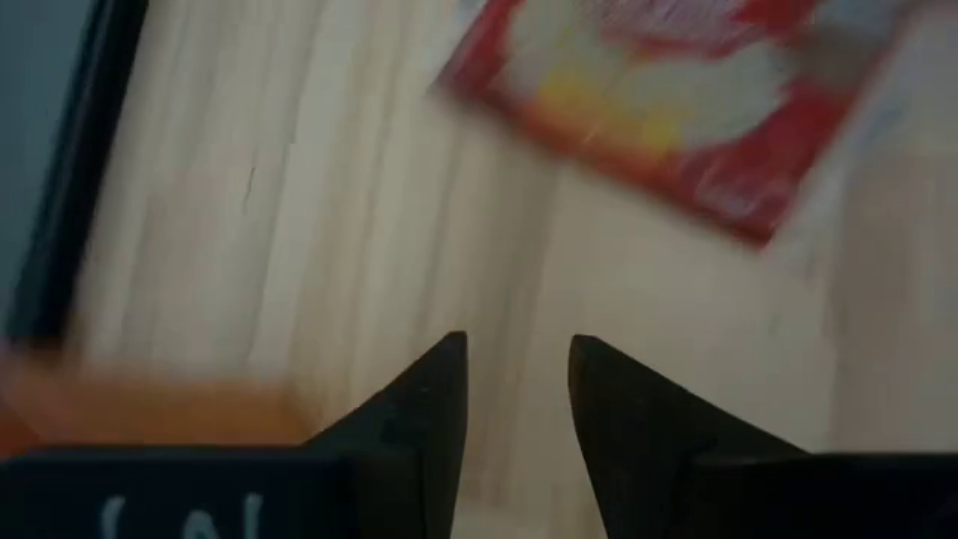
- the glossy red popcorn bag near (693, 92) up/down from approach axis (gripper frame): up 2.3 inches
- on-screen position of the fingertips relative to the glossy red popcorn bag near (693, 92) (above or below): below
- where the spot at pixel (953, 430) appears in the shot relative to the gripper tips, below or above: below
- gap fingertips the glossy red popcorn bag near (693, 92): 5.9 inches
